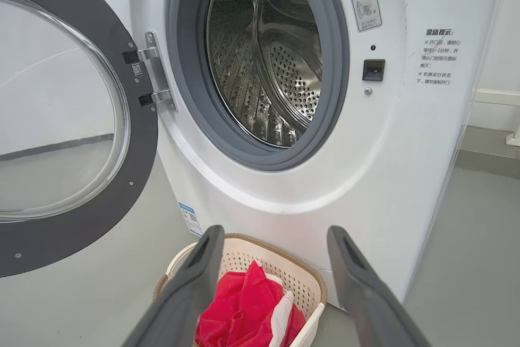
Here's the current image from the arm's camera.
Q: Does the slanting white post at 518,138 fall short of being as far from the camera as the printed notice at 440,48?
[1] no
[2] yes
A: [1]
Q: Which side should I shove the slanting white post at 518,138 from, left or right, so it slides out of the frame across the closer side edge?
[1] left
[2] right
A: [1]
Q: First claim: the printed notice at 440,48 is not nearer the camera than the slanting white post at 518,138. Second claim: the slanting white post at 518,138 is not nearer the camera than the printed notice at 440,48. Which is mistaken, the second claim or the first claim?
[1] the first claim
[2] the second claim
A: [1]
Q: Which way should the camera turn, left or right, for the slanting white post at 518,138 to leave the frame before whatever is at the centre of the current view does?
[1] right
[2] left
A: [2]
